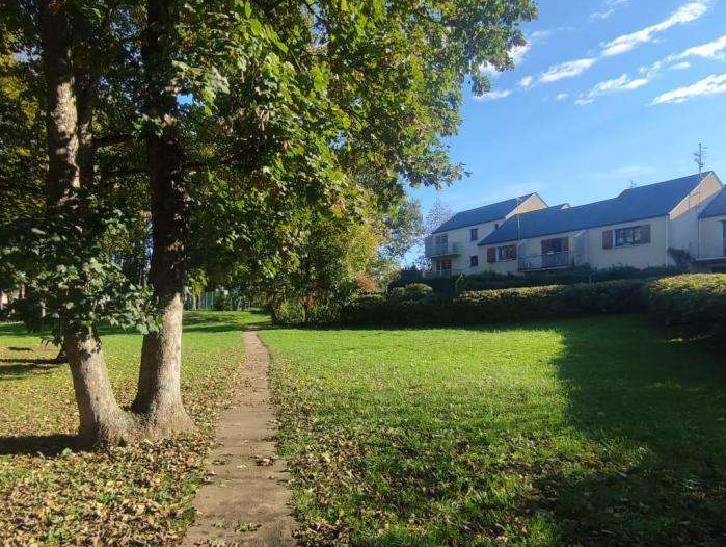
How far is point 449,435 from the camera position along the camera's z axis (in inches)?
232

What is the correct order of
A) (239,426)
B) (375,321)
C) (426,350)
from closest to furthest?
(239,426) → (426,350) → (375,321)

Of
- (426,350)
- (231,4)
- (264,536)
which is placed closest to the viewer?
(264,536)

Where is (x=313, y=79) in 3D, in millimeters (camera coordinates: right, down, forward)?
(-618, -2250, 5700)

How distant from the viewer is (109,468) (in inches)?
198

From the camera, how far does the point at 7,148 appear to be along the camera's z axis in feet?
42.0

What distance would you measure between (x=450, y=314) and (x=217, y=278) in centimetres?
1645

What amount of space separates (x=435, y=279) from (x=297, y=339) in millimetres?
17643

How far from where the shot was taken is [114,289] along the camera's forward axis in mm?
4664

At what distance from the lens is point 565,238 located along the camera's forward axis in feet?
128

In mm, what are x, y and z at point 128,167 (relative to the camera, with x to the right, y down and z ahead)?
(-4008, -1776, 7801)

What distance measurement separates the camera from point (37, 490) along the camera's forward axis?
4.44 metres

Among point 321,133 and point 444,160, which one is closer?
point 321,133

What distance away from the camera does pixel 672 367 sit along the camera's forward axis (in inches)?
364

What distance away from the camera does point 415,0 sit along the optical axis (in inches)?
300

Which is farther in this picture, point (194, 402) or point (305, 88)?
point (194, 402)

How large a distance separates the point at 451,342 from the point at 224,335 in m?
12.2

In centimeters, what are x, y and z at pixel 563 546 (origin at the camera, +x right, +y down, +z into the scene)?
(141, 195, 344)

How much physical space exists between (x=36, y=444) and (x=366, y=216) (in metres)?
5.37

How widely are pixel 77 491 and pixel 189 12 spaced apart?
208 inches

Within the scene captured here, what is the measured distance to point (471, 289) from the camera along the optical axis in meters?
27.2

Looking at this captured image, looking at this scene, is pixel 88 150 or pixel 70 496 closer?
pixel 70 496

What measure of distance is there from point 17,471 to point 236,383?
5622 millimetres
